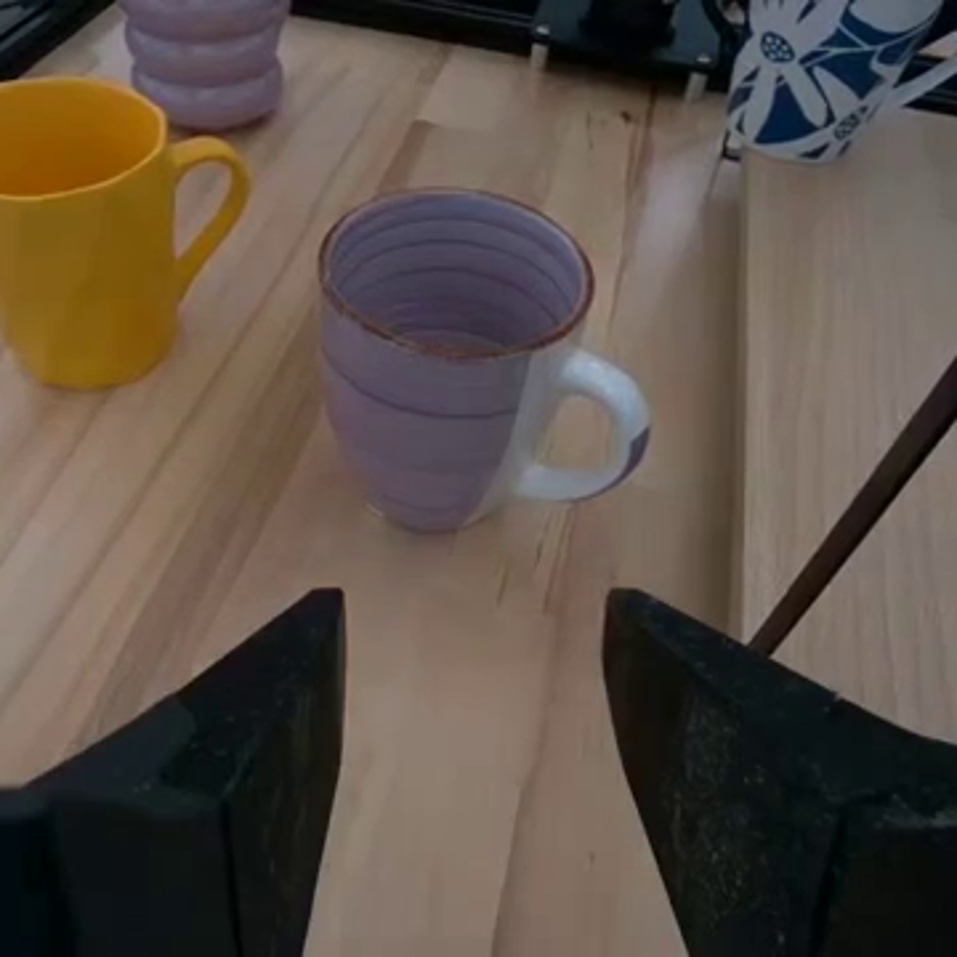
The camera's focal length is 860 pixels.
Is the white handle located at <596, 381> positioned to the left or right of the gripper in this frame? In the photo, the white handle located at <596, 381> is found to the right of the gripper.
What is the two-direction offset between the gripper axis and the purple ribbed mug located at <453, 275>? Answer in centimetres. The in-plane displacement from the gripper axis to the purple ribbed mug located at <453, 275> amounts to 0.4 cm right and 2.2 cm up.
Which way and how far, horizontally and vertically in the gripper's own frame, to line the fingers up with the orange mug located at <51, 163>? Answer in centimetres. Aligning the claw with the orange mug located at <51, 163> in the gripper's frame takes 15.7 cm left and 6.1 cm up.
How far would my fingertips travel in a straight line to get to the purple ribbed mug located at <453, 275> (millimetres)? The purple ribbed mug located at <453, 275> sits 218 mm from the gripper's fingertips.
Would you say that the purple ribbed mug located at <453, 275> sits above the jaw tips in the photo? Yes.
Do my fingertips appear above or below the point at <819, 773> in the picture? In the picture, the fingertips are above the point at <819, 773>.
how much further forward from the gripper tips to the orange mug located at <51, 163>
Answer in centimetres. In the pointing direction, the distance still to close between the jaws and the orange mug located at <51, 163> is 27.5 cm.
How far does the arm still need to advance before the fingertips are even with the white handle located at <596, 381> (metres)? The forward distance from the fingertips along the tool axis to the white handle located at <596, 381> is 0.161 m.
